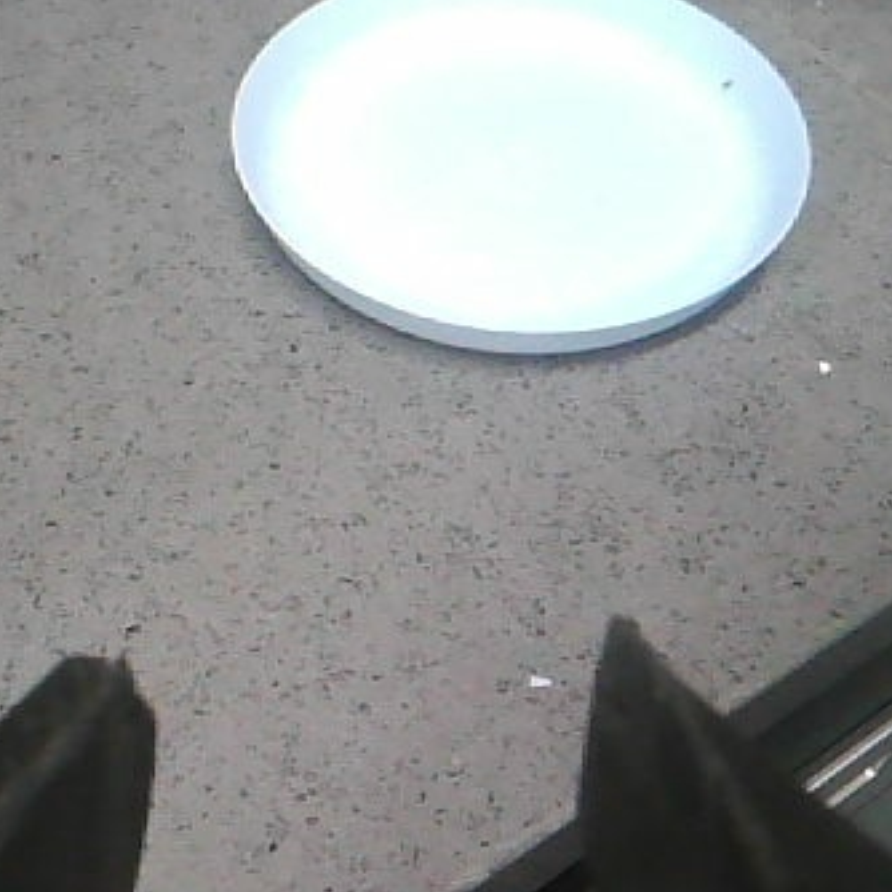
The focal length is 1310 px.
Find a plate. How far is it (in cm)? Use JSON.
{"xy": [506, 156], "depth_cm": 43.8}
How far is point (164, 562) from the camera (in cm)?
34.3
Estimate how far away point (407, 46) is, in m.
0.472
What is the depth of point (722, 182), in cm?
42.9
